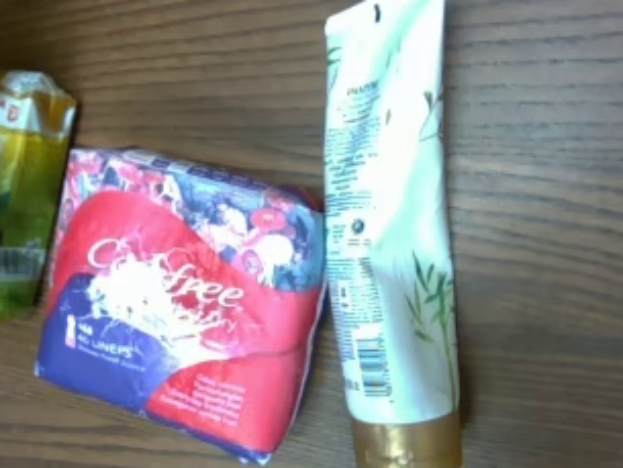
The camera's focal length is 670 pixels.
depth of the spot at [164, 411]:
29.7 cm
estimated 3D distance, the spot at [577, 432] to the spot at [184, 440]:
19.8 cm
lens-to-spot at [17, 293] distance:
35.4 cm
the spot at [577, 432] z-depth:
31.0 cm
